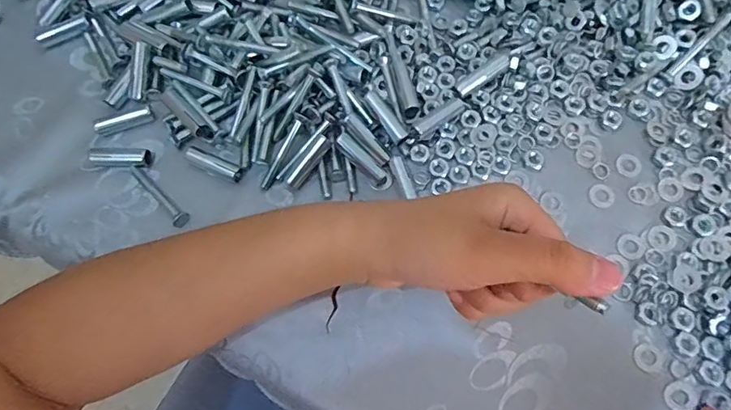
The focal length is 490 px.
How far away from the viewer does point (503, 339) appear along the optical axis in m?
0.29

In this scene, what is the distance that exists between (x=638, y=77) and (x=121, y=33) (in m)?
0.37

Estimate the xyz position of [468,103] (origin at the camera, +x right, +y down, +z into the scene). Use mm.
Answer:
(70, -69, 336)

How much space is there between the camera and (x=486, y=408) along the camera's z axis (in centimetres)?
28.0

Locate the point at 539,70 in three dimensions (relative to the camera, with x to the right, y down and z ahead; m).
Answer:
(0.120, -0.093, 0.343)

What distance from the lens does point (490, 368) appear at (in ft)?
0.94

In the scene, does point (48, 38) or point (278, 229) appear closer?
point (278, 229)

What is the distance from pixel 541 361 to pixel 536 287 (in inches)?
3.70

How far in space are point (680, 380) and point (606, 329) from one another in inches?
1.82

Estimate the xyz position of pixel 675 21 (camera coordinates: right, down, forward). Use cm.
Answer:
(21.4, -12.7, 34.7)

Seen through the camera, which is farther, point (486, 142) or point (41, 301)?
point (486, 142)

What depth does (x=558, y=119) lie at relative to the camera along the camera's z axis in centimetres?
33.8

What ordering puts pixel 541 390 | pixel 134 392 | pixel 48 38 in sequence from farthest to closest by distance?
pixel 134 392 > pixel 48 38 > pixel 541 390

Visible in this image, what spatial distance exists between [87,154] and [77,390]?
0.513 ft

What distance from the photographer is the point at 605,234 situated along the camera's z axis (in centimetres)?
31.4

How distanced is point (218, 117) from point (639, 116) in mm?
288

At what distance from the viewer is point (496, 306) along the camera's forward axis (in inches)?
9.48

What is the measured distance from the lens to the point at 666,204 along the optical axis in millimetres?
318

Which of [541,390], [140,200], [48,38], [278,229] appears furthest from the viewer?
[48,38]

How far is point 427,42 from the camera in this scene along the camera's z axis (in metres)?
0.36

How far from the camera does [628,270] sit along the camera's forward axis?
305mm

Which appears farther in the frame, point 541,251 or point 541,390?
point 541,390

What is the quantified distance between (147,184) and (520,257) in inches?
9.88
